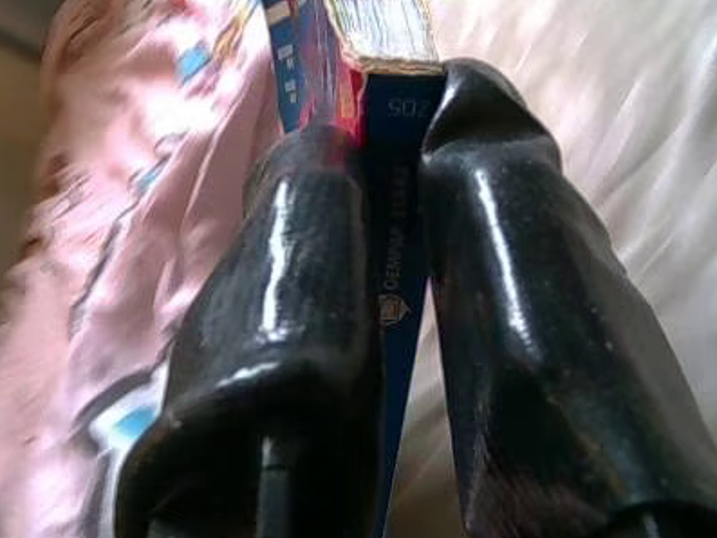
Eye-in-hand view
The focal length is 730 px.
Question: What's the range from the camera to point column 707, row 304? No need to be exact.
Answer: Approximately 0.19 m.

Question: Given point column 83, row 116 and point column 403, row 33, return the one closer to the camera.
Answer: Point column 403, row 33.

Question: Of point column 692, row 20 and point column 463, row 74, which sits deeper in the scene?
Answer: Point column 692, row 20.

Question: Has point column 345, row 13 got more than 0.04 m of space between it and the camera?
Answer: Yes.

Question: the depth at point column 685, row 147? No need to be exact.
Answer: Approximately 0.22 m.

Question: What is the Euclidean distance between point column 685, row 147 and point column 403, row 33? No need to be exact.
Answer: Approximately 0.15 m.

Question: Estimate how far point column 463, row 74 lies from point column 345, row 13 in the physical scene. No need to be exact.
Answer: Approximately 0.03 m.

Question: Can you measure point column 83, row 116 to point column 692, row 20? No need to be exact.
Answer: Approximately 0.90 m.

